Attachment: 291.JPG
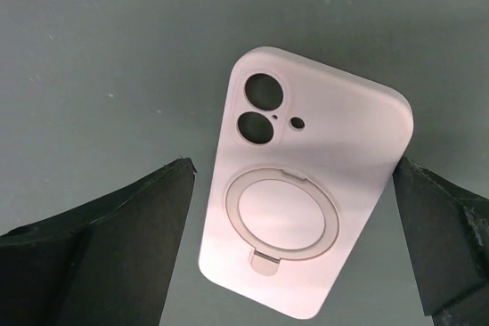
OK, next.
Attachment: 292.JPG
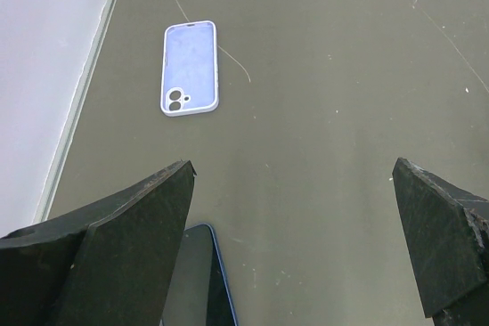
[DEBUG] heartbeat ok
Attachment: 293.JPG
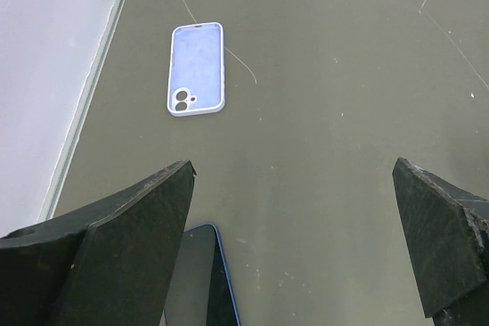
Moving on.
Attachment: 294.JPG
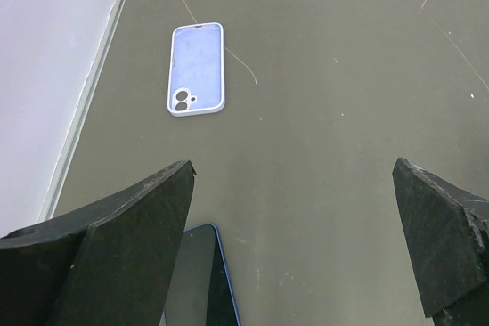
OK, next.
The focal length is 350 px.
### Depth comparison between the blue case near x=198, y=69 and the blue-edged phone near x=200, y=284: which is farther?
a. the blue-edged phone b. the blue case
b

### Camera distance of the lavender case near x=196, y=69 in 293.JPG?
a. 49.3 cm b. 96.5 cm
a

